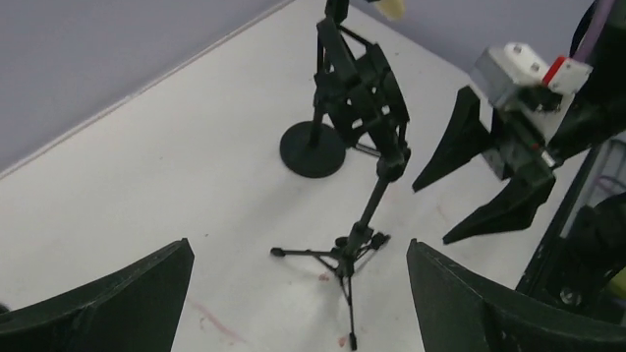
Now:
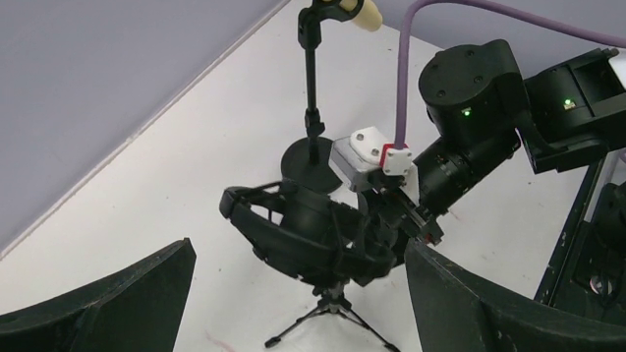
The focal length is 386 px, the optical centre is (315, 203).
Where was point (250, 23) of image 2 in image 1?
[264, 7]
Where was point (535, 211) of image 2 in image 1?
hidden
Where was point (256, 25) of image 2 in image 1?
[270, 10]
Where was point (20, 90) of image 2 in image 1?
[28, 20]
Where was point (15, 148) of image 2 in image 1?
[11, 80]
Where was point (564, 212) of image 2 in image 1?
[543, 226]
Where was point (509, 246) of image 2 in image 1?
[490, 250]
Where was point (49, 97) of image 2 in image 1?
[57, 35]
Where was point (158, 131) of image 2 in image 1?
[159, 93]
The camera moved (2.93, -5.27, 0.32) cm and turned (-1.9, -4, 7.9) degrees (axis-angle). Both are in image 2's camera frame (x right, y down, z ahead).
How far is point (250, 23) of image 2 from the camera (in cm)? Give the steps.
In image 1: (264, 7)
Lens distortion: small
With the camera's turn undone = (264, 7) rotated by (1.9, 4, -7.9) degrees = (263, 0)
Shift in y = 0 - 23 = -23 px
Pixels from centre = 0 - 203 = -203 px
Depth = (focal length * move down - pixels from centre * move ahead) / shift = (386 * (-5.27) - (-203) * 0.32) / (-23) = (-2034.22 - (-64.96)) / (-23) = -1969.26 / (-23) = 85.6 cm
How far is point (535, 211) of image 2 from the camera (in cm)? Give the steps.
In image 1: hidden, so can't triangulate
Depth ≈ 62.0 cm
